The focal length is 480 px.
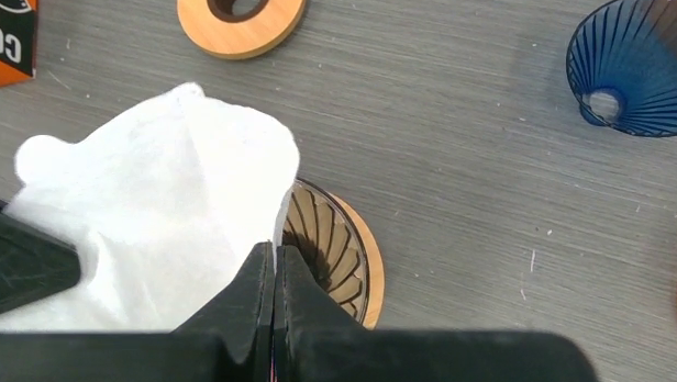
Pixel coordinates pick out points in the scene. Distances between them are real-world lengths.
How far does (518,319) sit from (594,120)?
0.16 meters

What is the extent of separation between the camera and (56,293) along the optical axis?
0.472 ft

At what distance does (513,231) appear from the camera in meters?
0.38

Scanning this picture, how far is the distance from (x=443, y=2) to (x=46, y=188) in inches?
14.62

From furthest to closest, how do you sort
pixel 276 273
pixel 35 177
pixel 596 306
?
1. pixel 596 306
2. pixel 35 177
3. pixel 276 273

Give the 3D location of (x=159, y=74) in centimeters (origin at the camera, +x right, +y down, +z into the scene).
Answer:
(-17.3, -11.3, 44.3)

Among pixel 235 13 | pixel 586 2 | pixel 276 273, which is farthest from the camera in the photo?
pixel 235 13

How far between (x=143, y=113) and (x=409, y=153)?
0.28 metres

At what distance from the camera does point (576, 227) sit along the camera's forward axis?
0.38 m

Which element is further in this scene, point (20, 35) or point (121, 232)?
point (20, 35)

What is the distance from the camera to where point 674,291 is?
1.178ft

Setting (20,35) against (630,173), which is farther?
(20,35)

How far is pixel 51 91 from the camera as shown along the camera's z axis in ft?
1.49

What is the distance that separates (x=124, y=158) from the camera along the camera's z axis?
14.5cm

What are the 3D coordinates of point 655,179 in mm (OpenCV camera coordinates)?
(230, -8, 375)

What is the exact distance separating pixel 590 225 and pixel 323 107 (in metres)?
0.23

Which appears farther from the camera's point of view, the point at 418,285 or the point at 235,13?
the point at 235,13

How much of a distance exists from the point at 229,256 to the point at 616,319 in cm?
32.0

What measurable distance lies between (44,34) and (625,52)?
526 millimetres

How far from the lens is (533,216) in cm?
37.9

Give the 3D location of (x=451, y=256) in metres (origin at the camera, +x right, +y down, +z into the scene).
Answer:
(0.086, 0.051, 0.380)

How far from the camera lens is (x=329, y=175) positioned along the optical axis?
404mm

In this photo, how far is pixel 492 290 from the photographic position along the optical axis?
372mm
